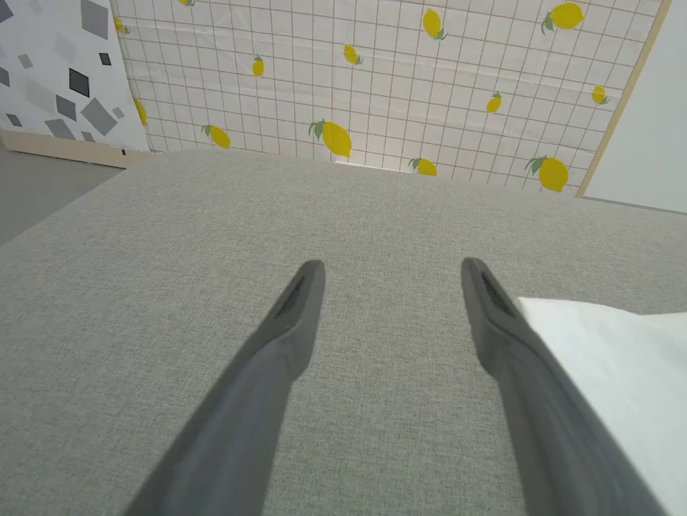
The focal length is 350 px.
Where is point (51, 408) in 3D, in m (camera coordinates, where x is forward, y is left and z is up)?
(0.203, 0.159, -0.082)

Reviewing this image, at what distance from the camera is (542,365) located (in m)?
0.066

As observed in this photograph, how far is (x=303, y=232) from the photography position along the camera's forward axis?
325mm

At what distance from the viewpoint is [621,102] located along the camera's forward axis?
2.399 ft

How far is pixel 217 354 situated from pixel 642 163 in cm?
125.5

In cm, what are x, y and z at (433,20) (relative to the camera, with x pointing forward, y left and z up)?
(73.1, -19.8, 52.8)

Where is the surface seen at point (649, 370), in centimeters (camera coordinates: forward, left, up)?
(21.1, -20.6, -7.6)

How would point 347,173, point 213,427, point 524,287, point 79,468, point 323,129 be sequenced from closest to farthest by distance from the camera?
point 213,427 → point 79,468 → point 524,287 → point 347,173 → point 323,129

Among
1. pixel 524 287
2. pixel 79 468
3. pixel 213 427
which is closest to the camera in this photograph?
pixel 213 427

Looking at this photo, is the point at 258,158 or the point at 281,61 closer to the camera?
the point at 258,158

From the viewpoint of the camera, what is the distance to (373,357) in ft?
0.741

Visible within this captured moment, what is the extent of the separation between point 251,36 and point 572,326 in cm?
92.7

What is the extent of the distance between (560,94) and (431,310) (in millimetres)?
798

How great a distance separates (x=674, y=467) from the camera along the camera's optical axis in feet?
0.557

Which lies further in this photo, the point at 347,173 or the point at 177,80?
the point at 177,80

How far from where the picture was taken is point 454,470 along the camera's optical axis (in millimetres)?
177

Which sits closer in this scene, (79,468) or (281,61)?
(79,468)

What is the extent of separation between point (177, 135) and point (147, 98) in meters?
0.118

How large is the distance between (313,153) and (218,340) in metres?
0.825

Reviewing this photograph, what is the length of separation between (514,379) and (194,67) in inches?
42.58

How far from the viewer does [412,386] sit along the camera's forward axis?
0.211 metres

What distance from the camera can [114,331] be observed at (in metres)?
0.243

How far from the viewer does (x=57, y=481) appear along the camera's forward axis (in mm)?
177
